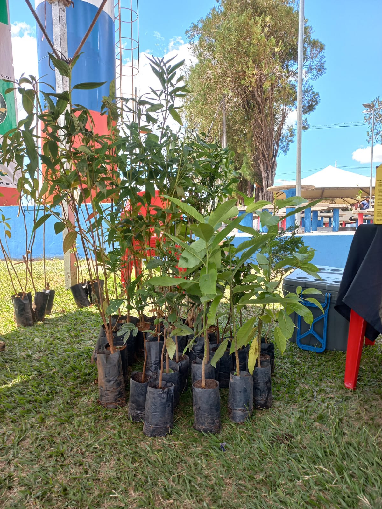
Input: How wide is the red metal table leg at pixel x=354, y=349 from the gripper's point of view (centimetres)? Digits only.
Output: 6.7
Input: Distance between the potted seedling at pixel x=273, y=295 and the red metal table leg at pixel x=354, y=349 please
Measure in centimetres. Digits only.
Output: 59.5
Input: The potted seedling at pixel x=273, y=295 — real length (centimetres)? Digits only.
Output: 86.7
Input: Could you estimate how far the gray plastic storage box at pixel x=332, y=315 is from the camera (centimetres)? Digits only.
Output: 227.6
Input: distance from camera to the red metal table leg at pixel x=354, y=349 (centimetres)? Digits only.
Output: 193.9
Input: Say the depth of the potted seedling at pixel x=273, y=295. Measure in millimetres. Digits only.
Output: 1651
